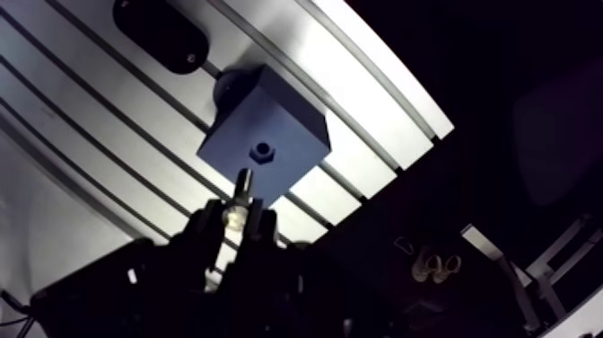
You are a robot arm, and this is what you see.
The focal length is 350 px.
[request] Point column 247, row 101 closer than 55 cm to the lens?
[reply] yes
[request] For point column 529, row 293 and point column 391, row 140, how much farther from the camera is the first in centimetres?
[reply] 163 cm
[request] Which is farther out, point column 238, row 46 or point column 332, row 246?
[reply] point column 332, row 246
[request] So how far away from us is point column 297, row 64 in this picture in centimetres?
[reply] 29 cm
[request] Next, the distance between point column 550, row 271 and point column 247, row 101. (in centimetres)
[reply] 254 cm
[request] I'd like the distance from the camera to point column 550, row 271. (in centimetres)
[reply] 187 cm
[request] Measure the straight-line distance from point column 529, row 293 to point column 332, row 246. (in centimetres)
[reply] 160 cm
